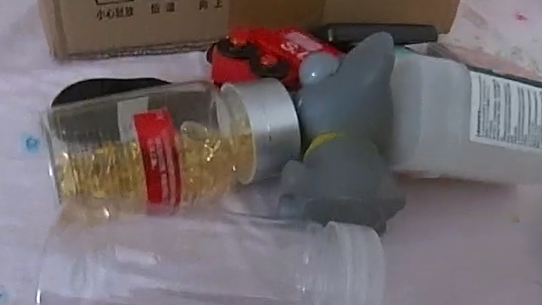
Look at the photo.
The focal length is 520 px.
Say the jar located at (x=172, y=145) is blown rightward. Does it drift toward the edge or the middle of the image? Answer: the middle
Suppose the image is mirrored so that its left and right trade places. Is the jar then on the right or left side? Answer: right
